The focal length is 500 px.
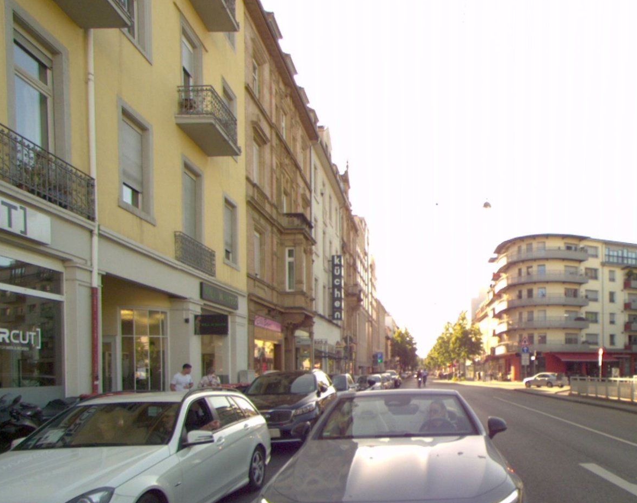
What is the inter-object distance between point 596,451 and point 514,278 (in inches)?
2138

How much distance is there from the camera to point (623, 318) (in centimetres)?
5854

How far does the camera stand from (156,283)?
13938 millimetres

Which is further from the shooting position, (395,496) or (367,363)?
(367,363)

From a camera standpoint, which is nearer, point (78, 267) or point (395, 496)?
point (395, 496)

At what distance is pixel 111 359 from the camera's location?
14530mm

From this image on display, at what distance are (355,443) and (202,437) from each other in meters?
1.78

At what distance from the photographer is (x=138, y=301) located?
1490 cm

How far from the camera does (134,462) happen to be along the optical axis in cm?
459

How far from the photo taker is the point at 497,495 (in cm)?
291

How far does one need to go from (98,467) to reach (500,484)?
351 centimetres

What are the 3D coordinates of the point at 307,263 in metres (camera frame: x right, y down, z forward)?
(-0.40, 0.66, 26.84)

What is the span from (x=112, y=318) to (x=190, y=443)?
1010 cm

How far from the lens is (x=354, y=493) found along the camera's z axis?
3.01m

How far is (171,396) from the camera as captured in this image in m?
12.8

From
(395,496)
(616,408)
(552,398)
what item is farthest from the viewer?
(552,398)

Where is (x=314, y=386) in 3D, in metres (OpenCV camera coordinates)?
(-0.08, 2.97, 11.05)

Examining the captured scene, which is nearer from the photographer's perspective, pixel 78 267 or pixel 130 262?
pixel 78 267

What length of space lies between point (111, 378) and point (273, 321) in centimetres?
940

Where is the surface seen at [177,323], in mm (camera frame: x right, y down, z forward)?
(-3929, 2151, 15415)

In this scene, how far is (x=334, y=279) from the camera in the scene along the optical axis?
3923 cm

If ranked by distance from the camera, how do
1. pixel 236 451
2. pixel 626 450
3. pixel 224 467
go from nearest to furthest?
pixel 224 467, pixel 236 451, pixel 626 450

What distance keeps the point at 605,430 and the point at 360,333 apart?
4218cm
